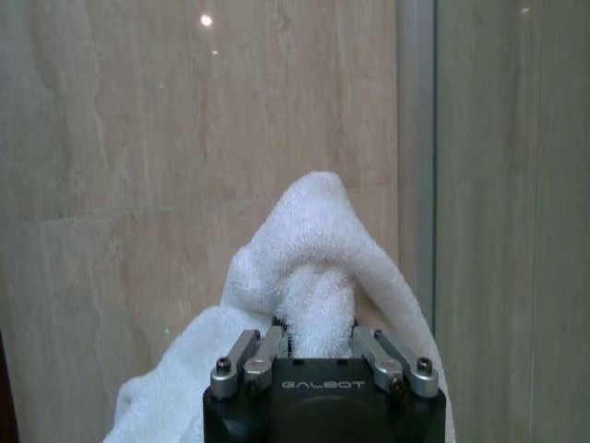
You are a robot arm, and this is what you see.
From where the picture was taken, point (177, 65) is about 344 mm away.
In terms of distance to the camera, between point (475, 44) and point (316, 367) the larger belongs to point (475, 44).
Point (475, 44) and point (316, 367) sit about 403 mm from each other.
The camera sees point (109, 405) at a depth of 370 mm.
